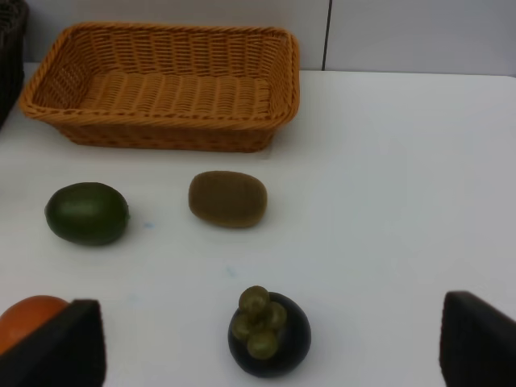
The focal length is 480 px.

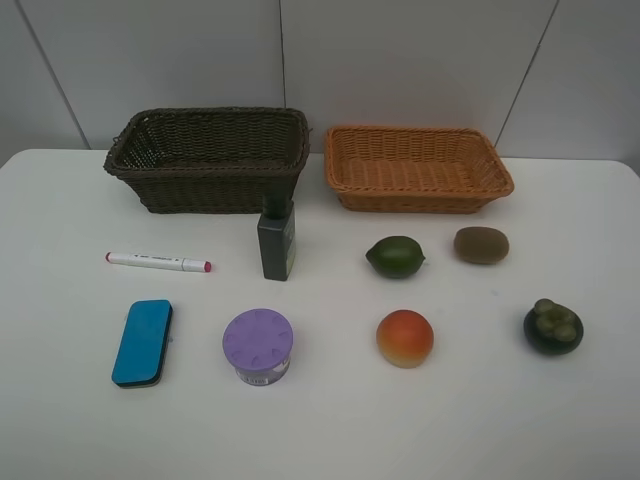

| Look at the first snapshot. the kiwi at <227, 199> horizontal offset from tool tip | 3.2 cm to the left |
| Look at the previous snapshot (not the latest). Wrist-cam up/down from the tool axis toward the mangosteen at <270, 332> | Down |
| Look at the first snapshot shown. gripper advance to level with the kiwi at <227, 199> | 32.1 cm |
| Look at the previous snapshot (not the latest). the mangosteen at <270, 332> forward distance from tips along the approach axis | 18.6 cm |
